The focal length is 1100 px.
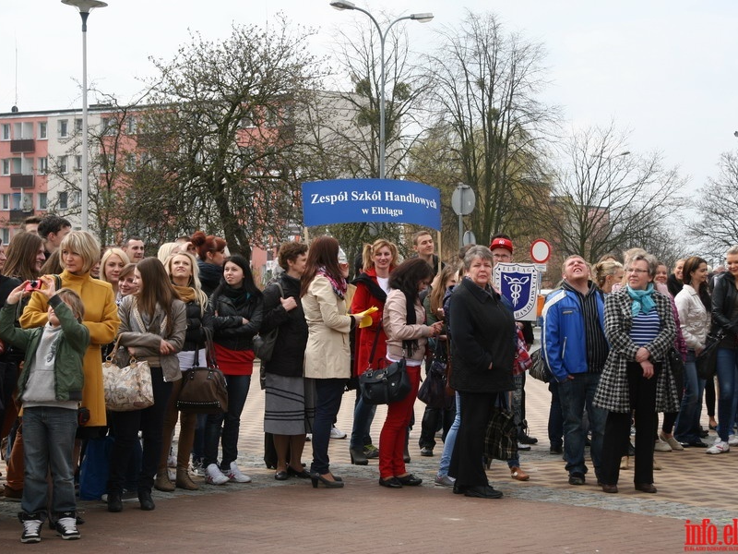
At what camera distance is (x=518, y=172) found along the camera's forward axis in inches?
2044

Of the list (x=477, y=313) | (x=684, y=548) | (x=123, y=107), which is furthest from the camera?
(x=123, y=107)

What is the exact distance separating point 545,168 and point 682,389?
43222mm

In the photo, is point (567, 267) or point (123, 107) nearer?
point (567, 267)

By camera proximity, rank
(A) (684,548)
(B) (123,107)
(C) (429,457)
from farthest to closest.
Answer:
(B) (123,107) > (C) (429,457) > (A) (684,548)

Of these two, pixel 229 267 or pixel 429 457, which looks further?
pixel 429 457

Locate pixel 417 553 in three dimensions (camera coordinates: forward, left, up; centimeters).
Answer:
(680, -30, -171)

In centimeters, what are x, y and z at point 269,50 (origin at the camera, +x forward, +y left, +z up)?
(3402, 306, 700)

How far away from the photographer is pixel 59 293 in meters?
7.42

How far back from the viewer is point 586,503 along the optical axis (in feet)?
28.5

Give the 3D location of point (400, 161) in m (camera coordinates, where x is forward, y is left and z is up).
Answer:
(46.48, -1.35, 4.90)

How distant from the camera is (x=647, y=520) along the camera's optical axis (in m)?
7.96

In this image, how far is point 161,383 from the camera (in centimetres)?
853

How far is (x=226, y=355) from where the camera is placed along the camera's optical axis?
31.7ft

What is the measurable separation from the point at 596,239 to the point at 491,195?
403 inches

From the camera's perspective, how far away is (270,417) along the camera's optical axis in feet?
31.9

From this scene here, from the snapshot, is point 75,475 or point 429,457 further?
point 429,457

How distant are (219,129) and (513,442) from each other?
24.6 metres

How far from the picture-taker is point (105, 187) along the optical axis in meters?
39.3

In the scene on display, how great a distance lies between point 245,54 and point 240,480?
2560 cm

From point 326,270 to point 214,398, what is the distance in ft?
5.17

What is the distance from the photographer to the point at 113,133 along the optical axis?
4229 centimetres

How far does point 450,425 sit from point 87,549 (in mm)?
5851
